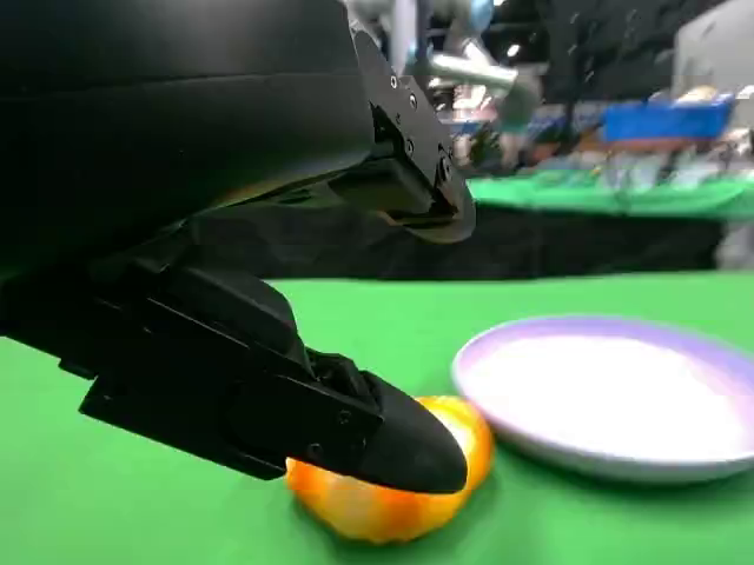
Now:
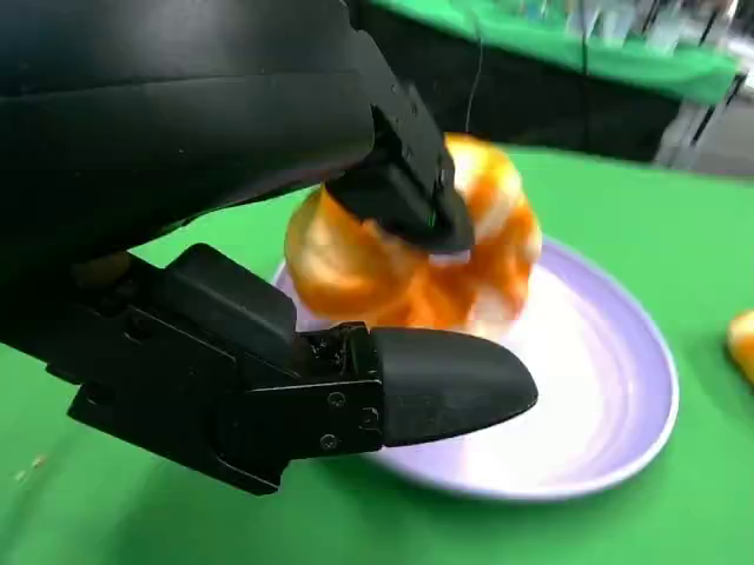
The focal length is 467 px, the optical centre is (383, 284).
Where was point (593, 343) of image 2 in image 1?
[711, 390]
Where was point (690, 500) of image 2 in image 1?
out of view
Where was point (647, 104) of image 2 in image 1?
[692, 229]
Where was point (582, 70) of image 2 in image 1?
[622, 213]
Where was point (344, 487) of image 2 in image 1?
[553, 489]
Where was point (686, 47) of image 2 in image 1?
[711, 181]
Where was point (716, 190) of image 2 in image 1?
out of view
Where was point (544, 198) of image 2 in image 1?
[628, 306]
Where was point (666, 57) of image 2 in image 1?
[694, 191]
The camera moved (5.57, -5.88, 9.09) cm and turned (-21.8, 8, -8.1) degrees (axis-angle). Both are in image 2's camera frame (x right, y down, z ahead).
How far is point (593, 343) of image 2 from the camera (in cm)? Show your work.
Same point in image 1: (711, 390)
Lens distortion: small
With the camera's turn undone = (711, 390) rotated by (21.8, -8, 8.1) degrees = (610, 245)
Shift in y = 245 - 343 = -98 px
Pixels from centre = 245 - 284 = -39 px
Depth = (focal length * move down - pixels from centre * move ahead) / shift = (467 * (-5.88) - (-39) * 9.09) / (-98) = (-2745.96 - (-354.51)) / (-98) = -2391.45 / (-98) = 24.4 cm
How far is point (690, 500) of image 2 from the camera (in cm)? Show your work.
Same point in image 1: out of view, so can't triangulate
Depth ≈ 18.6 cm
